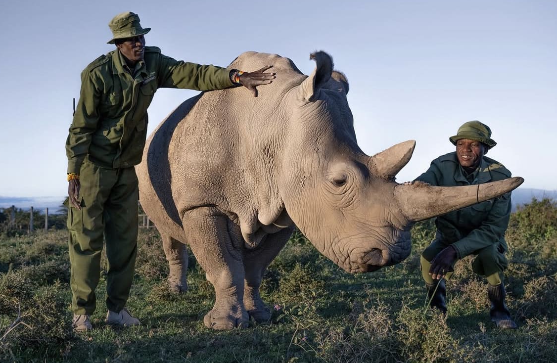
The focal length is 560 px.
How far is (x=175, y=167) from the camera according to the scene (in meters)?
5.11

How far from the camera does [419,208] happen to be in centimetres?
391

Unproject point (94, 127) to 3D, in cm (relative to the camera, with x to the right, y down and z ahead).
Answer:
(-160, -47, 488)

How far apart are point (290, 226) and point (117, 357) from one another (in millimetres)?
2252

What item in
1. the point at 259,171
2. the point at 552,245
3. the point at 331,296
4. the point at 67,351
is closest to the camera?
the point at 67,351

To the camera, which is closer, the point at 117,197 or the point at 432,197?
the point at 432,197

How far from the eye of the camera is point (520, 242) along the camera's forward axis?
10.4m

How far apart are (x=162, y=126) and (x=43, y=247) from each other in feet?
16.2

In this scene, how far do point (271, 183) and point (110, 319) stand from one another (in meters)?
1.98

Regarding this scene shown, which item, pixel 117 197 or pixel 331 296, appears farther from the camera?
pixel 331 296

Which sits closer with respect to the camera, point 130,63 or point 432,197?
point 432,197

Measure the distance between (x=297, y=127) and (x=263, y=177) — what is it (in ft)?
1.91

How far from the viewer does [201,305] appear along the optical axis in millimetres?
5975

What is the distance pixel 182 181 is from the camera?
4998mm

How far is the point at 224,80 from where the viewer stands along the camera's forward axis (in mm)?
5040

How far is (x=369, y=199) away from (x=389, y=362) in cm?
112

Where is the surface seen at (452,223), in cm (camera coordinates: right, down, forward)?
(170, 41, 546)

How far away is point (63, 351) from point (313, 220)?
1995 millimetres

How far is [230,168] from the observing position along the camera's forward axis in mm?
4847

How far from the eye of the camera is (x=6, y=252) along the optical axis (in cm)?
920

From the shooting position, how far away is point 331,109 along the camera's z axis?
14.4 ft

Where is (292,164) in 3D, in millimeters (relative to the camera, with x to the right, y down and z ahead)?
(109, -132, 4343)

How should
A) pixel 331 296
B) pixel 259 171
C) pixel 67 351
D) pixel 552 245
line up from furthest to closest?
pixel 552 245 → pixel 331 296 → pixel 259 171 → pixel 67 351
